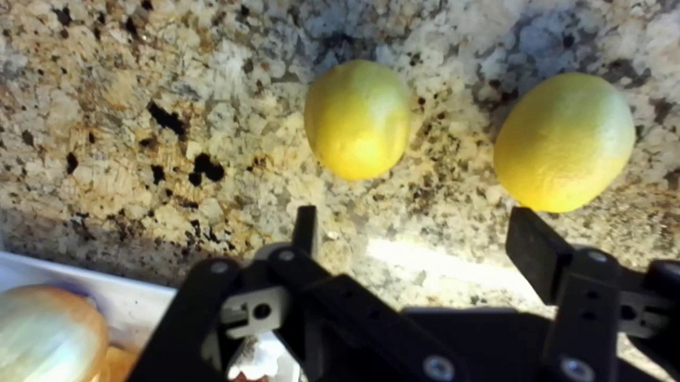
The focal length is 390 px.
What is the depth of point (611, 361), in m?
0.07
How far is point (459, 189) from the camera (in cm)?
24.2
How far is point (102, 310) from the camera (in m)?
0.32
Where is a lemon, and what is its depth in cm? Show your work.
Pixel: (565, 141)
Edge pixels: (521, 99), (607, 186)
Size in the image = √((607 - 521)² + (186 - 99)²) = 122 px
Physical size ≈ 5.6 cm
Distance = focal length · physical size / size in the image = 390 · 5.6 / 122 = 17.9 cm
